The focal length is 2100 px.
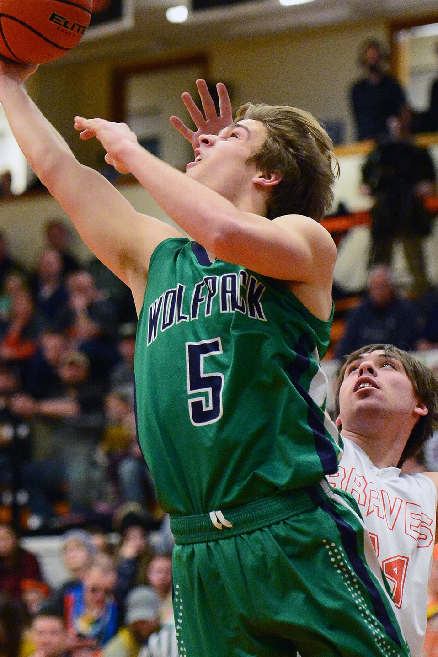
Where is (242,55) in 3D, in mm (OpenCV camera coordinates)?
(297, -3516, 26989)

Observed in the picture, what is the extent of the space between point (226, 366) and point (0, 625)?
35.4 feet

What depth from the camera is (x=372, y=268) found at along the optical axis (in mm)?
18775

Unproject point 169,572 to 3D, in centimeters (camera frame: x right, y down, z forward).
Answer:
(-31, 155, 1330)

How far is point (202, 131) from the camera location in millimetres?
5536

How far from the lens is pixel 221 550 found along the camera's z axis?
4.36 m

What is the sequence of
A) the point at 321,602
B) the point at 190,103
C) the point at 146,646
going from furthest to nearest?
the point at 146,646 → the point at 190,103 → the point at 321,602

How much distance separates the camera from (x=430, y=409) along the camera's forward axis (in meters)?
6.02

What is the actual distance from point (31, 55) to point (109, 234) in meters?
0.57

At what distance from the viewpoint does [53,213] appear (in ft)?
82.8

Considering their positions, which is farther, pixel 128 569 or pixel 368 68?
pixel 368 68

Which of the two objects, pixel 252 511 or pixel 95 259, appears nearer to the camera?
pixel 252 511

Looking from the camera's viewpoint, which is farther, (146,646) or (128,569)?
(128,569)

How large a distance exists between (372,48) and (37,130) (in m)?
16.3

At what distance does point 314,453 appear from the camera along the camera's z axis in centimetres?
441

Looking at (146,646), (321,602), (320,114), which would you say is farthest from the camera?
(320,114)

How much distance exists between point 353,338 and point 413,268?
251cm

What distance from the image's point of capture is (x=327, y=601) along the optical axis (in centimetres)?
425

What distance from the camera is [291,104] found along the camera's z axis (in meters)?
26.3

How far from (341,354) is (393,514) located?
37.6 ft

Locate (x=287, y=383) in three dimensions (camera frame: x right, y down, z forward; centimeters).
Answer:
(14, 12, 444)

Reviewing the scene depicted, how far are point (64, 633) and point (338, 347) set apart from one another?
4610mm

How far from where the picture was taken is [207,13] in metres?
18.8
